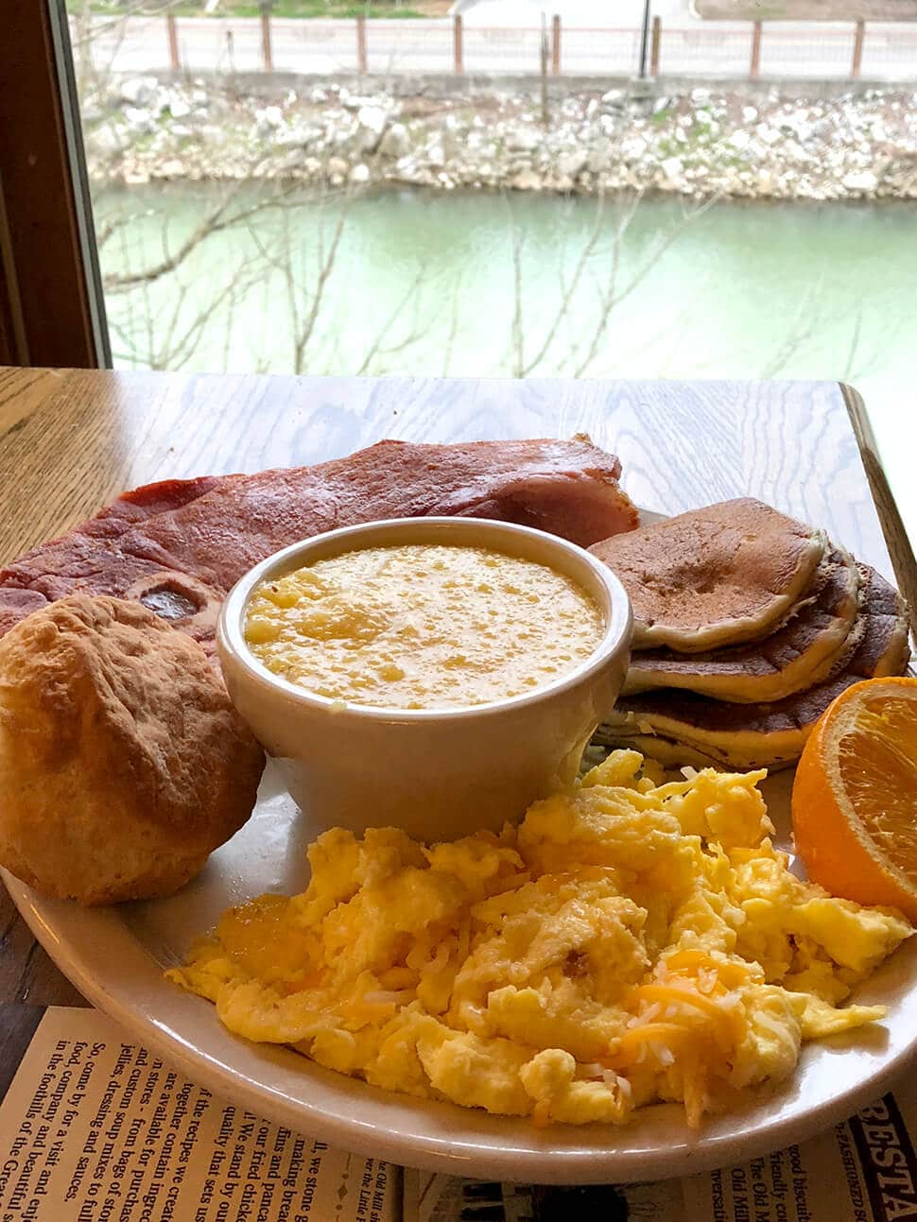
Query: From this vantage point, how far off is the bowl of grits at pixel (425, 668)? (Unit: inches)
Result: It's about 18.8 inches away.
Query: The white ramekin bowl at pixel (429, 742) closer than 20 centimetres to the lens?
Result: Nope.
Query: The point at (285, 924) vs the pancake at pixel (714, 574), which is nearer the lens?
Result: It looks like the point at (285, 924) is nearer.
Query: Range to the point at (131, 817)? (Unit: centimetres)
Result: About 44.6 centimetres.
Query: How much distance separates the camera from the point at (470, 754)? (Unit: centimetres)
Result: It's 45.6 centimetres away.
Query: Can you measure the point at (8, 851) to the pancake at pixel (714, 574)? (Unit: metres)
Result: The distance is about 0.225 metres.
